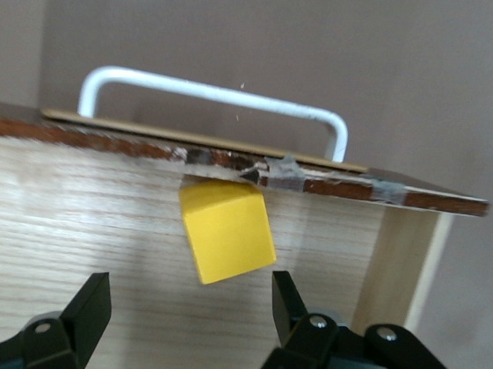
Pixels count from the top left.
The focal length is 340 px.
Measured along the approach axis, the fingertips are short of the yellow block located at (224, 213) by 1.0 in.
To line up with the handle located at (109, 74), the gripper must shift left.
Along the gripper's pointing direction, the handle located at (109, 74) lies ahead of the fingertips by 1.4 in.
